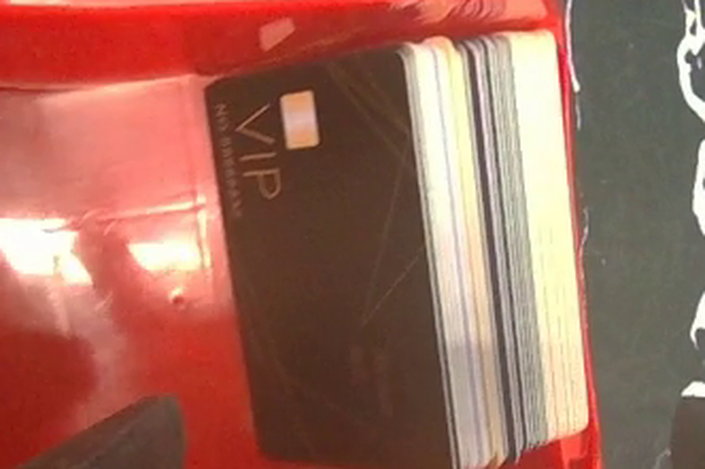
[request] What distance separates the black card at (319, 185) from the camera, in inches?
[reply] 7.3in.
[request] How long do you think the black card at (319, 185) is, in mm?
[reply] Somewhere around 83mm.
